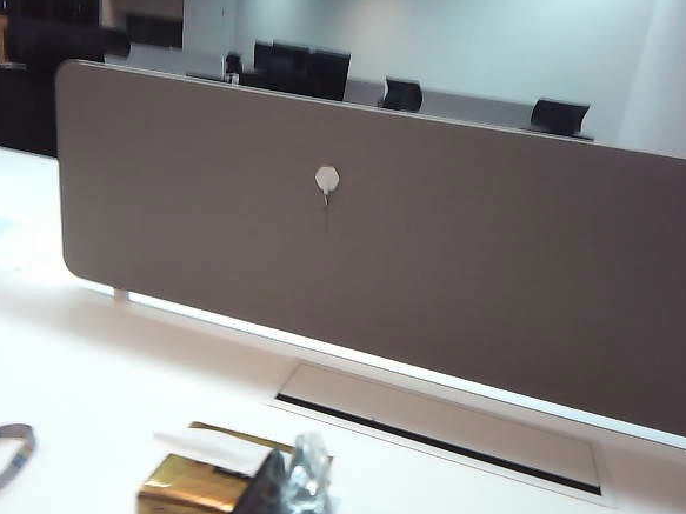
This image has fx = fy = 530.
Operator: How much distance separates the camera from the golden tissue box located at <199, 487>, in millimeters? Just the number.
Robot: 418
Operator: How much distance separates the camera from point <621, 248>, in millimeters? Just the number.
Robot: 600
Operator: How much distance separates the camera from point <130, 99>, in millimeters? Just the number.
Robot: 714
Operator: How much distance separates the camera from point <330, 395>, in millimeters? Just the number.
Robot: 676
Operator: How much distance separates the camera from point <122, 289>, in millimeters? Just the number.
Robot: 825
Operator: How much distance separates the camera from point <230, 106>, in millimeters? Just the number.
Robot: 678
